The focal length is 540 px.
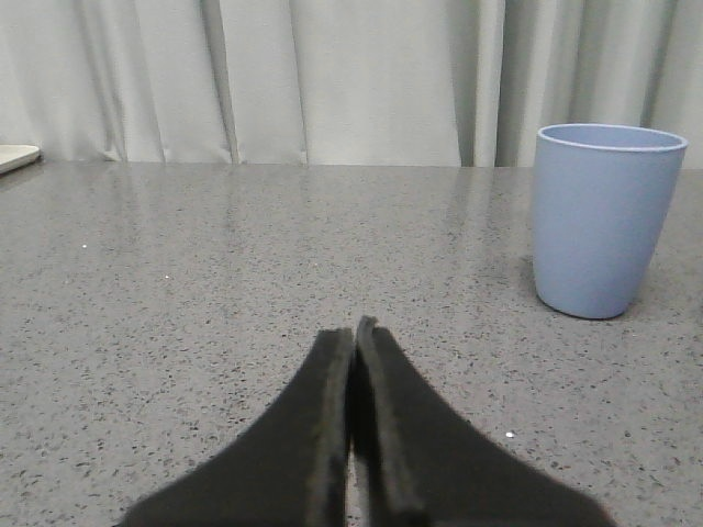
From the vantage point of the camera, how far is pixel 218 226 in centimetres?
47.2

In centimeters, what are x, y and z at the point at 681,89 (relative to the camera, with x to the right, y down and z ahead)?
(41.0, -18.6, 67.6)

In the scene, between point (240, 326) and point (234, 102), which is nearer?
point (240, 326)

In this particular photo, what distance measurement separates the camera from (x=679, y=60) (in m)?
0.669

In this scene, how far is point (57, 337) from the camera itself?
0.990 feet

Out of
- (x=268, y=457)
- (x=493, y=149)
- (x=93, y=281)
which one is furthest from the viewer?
(x=493, y=149)

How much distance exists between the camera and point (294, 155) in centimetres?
68.5

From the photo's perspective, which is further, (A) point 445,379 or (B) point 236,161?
(B) point 236,161

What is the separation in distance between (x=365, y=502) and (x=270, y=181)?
54.7 centimetres

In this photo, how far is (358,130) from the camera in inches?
26.72

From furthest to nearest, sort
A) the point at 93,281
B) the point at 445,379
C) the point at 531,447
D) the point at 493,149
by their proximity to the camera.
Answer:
the point at 493,149 → the point at 93,281 → the point at 445,379 → the point at 531,447

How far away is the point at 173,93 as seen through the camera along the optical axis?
2.149ft

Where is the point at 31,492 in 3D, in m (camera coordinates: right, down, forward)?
(-0.119, 0.094, 0.201)

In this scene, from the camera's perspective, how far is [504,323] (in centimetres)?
31.9

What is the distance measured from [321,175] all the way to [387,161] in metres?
0.096

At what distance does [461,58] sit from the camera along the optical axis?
65.9 centimetres

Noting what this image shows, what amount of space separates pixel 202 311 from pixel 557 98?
53.9cm

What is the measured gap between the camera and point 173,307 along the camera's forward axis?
33.3cm

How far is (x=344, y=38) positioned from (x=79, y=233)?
372 millimetres

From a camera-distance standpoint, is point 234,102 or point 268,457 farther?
point 234,102

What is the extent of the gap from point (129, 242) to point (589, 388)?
0.351 m

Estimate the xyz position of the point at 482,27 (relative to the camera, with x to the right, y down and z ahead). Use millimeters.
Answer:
(153, -249, 639)

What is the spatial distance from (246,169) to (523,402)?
489mm
